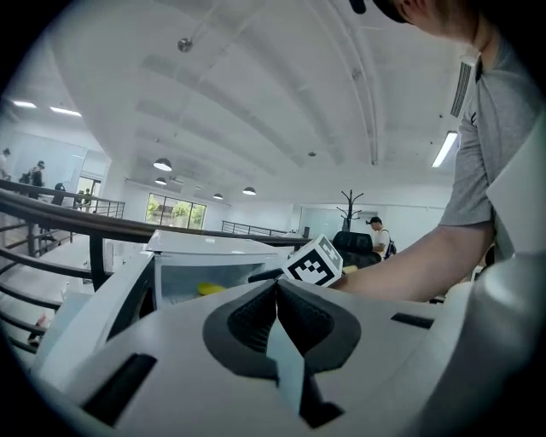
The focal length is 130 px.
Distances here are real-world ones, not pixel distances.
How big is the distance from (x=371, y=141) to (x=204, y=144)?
15.905 ft

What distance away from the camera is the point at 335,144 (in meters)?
3.129

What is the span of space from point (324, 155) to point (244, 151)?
2.725 metres

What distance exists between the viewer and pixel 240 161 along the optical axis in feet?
15.499

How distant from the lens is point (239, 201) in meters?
6.197

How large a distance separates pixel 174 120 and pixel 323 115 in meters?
3.893

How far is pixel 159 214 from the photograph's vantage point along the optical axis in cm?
490.7

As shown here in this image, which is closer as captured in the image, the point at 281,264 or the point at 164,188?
the point at 281,264

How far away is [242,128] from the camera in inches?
123.61

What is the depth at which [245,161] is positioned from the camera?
469.5 centimetres

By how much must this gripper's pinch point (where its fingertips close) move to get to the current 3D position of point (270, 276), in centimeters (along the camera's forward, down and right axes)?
(18.1, 8.7, -1.8)

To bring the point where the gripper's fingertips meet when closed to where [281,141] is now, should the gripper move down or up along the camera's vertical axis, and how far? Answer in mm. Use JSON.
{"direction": "up", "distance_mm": 2356}

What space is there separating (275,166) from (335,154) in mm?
2341

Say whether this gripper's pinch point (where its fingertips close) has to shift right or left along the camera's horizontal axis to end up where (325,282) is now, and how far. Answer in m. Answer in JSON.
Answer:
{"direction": "right", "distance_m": 0.065}

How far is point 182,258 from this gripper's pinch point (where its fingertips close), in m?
0.222

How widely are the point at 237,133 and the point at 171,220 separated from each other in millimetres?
4936

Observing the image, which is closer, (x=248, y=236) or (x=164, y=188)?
(x=248, y=236)

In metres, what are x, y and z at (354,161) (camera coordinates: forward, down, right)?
(3.627, -1.815, 2.621)

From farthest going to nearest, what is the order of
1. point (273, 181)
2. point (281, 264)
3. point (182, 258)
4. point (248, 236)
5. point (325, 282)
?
point (273, 181) → point (248, 236) → point (281, 264) → point (182, 258) → point (325, 282)

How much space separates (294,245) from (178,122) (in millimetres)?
4340

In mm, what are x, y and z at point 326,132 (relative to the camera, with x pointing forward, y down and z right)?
(2786, -2136, 1315)

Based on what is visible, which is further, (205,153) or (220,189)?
(220,189)

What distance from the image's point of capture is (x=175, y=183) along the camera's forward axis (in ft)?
16.351

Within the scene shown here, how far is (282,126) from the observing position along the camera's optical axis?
9.728 feet

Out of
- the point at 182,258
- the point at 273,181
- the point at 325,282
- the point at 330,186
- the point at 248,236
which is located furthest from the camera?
the point at 273,181

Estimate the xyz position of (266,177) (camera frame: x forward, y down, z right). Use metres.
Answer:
(5.632, -1.804, -0.337)

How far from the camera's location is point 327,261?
0.170 meters
